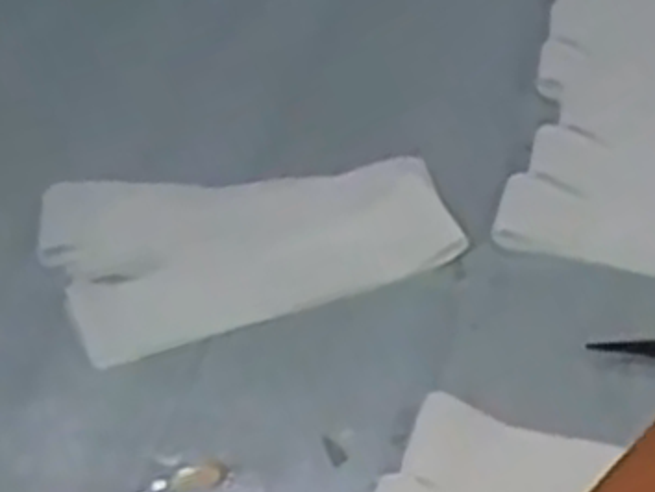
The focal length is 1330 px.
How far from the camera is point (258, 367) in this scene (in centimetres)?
78.8

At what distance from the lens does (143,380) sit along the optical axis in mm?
787

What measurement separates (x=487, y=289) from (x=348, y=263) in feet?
0.297

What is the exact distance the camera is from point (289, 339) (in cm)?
80.9

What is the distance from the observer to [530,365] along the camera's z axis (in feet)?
2.604

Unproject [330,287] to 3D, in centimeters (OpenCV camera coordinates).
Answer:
(0.2, 2.6, 84.4)

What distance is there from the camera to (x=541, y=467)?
708 mm

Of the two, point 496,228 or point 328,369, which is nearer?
point 328,369

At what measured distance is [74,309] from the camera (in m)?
0.835

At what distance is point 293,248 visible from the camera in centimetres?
87.1

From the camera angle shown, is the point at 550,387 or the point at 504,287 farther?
the point at 504,287

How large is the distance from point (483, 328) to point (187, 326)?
18.0cm

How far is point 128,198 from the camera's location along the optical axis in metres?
0.906

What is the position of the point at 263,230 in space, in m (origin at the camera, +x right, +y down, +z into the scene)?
(-0.041, -0.011, 0.880)

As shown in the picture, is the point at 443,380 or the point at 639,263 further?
the point at 639,263

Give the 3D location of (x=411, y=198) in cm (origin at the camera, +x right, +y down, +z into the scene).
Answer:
(5.7, -3.2, 89.5)

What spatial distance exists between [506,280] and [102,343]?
255 millimetres

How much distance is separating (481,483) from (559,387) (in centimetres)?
10.2

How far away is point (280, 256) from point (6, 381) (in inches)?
7.33

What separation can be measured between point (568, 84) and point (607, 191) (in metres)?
0.138

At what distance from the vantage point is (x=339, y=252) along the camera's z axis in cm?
86.5
